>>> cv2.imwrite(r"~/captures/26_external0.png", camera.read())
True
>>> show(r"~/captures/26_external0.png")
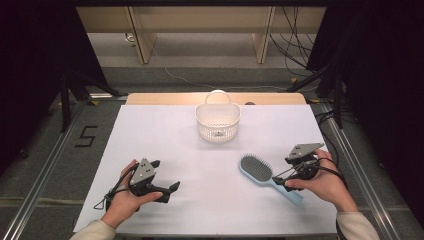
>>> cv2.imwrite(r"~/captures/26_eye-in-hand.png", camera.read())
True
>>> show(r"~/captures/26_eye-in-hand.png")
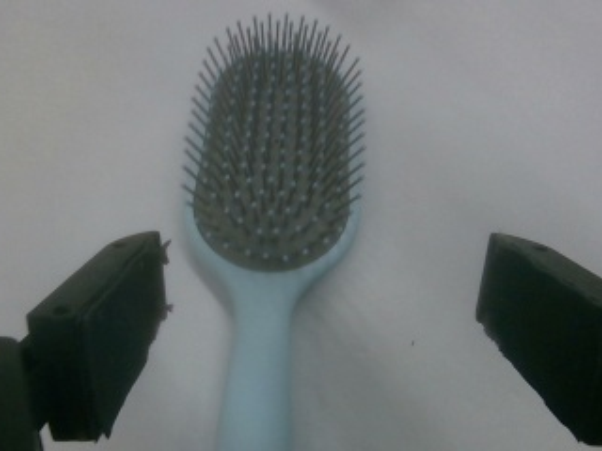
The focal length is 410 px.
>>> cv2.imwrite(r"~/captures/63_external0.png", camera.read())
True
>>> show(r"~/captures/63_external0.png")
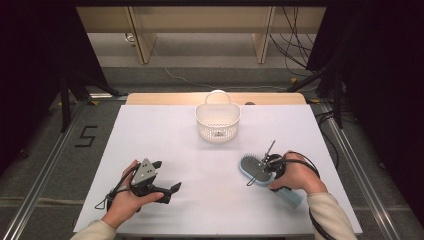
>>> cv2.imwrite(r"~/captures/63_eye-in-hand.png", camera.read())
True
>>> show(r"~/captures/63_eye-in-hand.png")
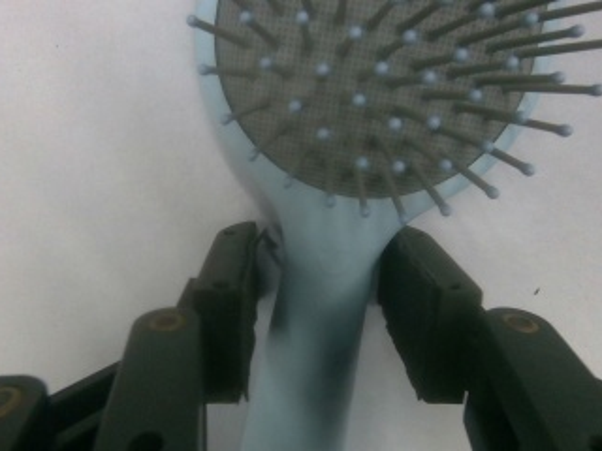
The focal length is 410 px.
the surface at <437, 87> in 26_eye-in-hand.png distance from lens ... 21.0 cm
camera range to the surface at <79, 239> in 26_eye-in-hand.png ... 16.9 cm
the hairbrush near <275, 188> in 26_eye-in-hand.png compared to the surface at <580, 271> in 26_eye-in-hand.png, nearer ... the surface at <580, 271> in 26_eye-in-hand.png
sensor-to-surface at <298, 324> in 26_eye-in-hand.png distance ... 16.3 cm
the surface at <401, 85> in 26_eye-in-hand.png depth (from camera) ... 20.9 cm
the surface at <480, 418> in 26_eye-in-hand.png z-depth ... 15.5 cm
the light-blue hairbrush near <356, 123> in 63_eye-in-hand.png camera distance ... 7.4 cm
